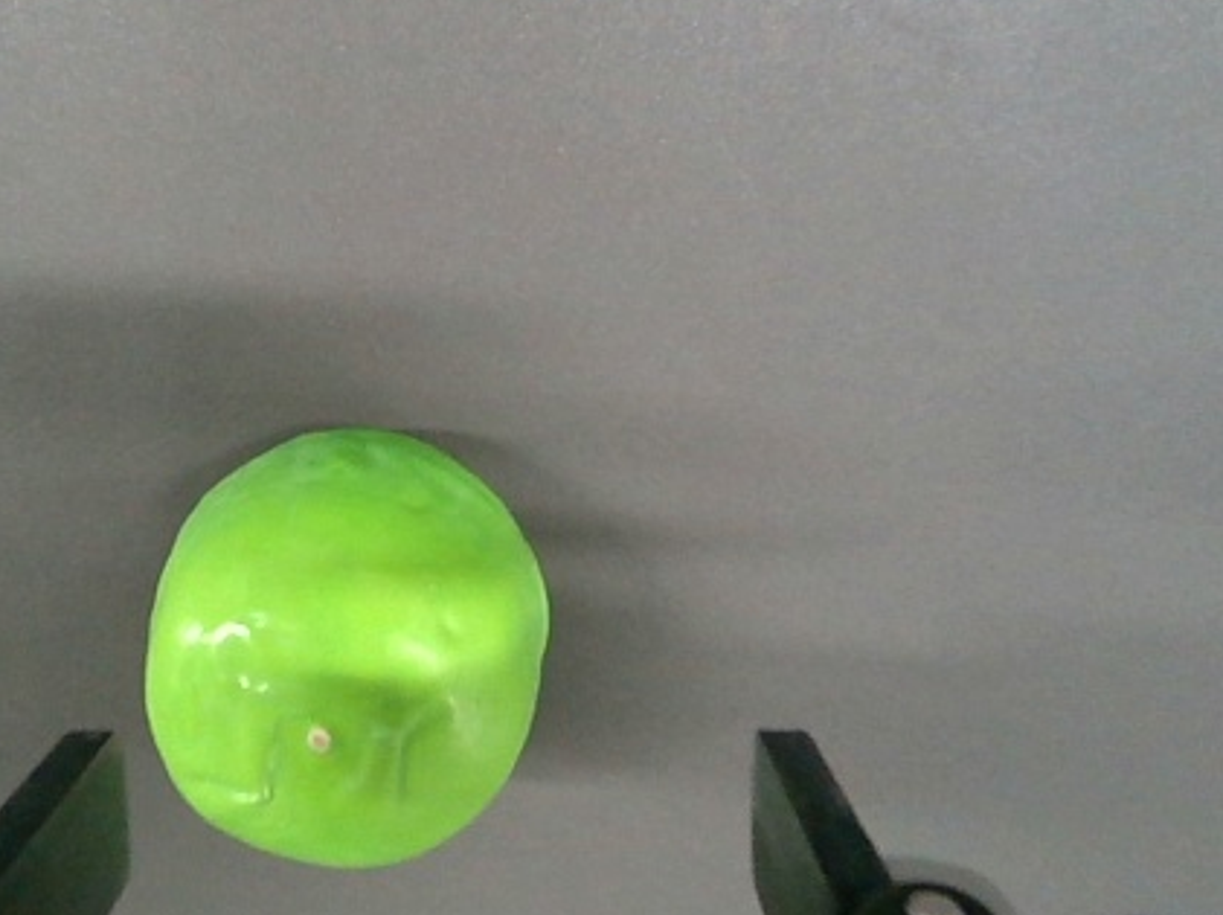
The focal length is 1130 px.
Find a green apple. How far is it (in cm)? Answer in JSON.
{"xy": [350, 608], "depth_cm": 18.1}
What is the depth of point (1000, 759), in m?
0.259
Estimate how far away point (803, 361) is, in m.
0.238
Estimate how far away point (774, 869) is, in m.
0.137
